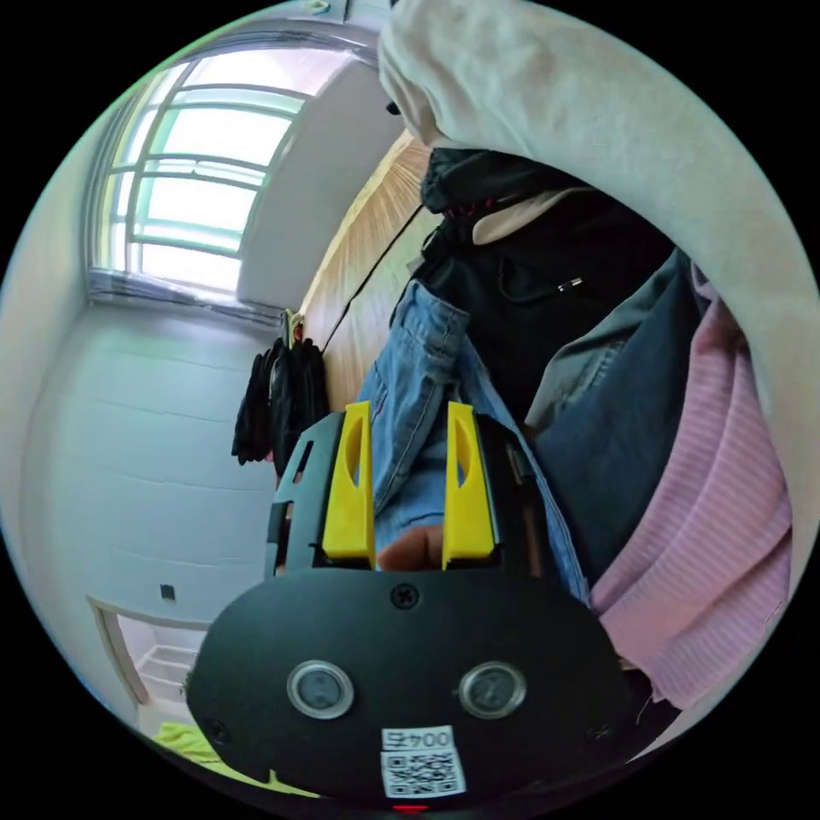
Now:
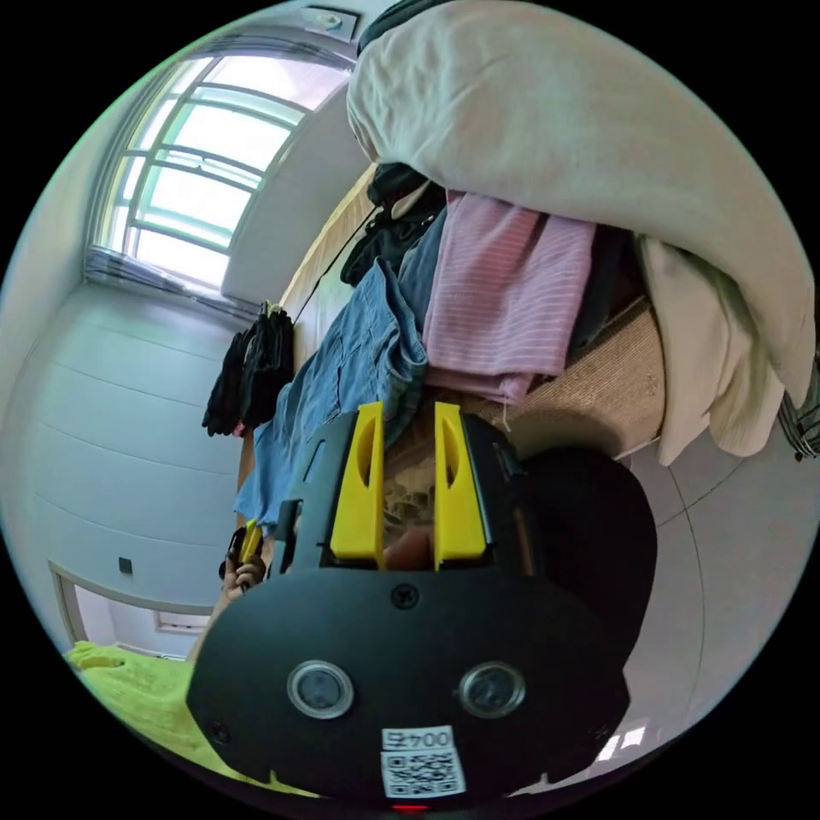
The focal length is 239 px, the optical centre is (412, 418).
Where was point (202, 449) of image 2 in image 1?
[234, 467]
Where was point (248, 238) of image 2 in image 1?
[258, 238]
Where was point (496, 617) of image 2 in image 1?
on the gripper
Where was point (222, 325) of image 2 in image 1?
[242, 331]
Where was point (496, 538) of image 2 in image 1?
on the gripper
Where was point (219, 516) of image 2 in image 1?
[257, 534]
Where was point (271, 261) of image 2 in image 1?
[286, 261]
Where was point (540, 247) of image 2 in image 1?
out of view
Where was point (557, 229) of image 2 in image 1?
out of view
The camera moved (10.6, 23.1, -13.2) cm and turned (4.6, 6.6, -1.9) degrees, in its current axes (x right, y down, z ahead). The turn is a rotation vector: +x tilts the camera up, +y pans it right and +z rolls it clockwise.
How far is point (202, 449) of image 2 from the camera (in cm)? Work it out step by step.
Match in image 1: (234, 467)
Lens distortion: too large to triangulate
Depth by eye ≈ 166.6 cm
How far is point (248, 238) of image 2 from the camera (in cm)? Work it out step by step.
Match in image 1: (258, 238)
Lens distortion: too large to triangulate
Depth by eye ≈ 167.5 cm
